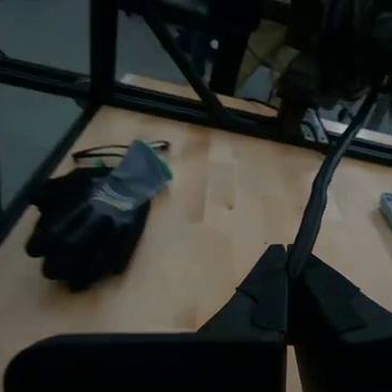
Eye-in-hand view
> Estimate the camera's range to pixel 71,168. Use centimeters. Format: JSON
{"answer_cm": 50.4}
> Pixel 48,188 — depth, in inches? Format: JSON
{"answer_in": 15.6}
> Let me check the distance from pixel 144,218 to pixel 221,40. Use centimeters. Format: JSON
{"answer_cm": 74.2}
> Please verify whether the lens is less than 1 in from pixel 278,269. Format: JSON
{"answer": false}
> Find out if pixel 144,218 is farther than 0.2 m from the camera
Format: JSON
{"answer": true}
